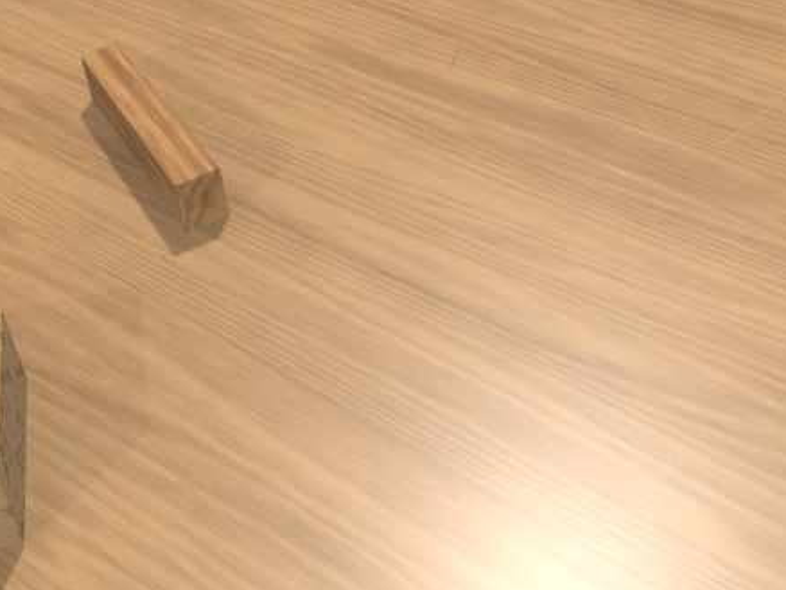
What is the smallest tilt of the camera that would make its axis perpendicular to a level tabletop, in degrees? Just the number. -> 47
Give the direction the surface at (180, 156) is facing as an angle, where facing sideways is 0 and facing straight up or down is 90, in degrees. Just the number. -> 90
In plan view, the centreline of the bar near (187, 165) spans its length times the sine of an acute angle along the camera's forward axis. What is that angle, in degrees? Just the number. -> 61
